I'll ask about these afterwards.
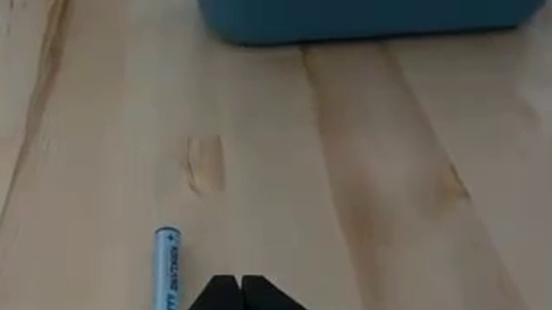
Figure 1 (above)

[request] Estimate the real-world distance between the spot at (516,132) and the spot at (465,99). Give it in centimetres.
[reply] 2.8
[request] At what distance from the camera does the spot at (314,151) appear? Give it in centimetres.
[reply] 24.9
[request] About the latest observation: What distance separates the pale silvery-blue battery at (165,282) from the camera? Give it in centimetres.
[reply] 18.3
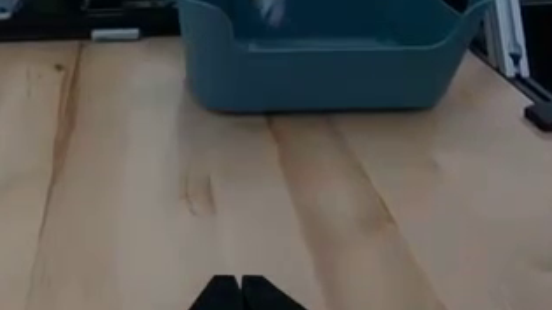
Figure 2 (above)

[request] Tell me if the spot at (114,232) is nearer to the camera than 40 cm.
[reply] Yes
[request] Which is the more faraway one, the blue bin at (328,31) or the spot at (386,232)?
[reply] blue bin at (328,31)
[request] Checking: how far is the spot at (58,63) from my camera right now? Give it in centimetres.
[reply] 45.0
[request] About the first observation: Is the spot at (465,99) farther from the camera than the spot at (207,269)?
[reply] Yes
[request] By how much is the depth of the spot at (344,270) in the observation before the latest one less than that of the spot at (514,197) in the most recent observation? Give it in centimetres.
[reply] 13.8
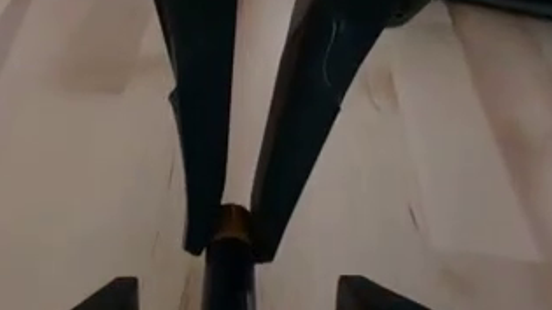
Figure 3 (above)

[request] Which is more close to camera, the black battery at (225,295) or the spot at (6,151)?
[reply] black battery at (225,295)
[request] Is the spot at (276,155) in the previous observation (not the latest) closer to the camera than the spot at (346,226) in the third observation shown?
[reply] No
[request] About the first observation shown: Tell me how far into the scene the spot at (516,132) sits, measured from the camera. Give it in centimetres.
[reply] 26.1
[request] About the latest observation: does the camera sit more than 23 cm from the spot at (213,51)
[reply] No
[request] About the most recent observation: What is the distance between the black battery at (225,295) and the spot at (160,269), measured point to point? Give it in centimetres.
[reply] 10.5
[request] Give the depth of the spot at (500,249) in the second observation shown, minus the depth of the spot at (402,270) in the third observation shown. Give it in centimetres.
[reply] 8.0
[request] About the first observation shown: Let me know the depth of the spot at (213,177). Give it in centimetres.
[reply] 23.5
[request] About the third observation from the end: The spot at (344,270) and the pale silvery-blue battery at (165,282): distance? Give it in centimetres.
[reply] 6.2
